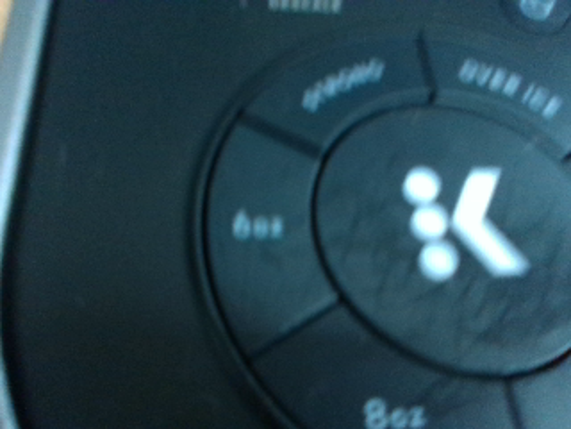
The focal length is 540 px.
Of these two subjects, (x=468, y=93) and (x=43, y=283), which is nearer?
(x=43, y=283)

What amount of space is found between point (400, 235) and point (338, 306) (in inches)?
0.51

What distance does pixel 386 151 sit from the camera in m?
0.075

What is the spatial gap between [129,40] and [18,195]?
1.11 inches

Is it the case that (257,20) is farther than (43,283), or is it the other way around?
(257,20)

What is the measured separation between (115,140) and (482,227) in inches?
1.93

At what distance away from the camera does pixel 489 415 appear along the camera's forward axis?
60mm

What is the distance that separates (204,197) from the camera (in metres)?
0.068

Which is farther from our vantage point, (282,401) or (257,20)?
(257,20)

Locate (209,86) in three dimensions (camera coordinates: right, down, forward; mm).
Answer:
(-12, -18, 77)

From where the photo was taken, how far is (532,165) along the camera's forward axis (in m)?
0.078

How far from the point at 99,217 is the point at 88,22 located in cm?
3.2

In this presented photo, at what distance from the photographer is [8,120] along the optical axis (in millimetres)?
70

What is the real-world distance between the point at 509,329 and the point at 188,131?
4.7 cm

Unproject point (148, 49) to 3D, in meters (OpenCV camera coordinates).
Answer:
(-0.021, -0.024, 0.079)

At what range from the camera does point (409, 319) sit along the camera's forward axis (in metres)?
0.064

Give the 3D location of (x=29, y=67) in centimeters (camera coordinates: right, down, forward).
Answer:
(-3.6, -2.0, 7.5)

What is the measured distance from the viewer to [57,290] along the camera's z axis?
6.1 centimetres

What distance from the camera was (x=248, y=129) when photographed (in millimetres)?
74

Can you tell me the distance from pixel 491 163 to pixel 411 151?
1.1 centimetres

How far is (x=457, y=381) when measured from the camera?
0.201 ft
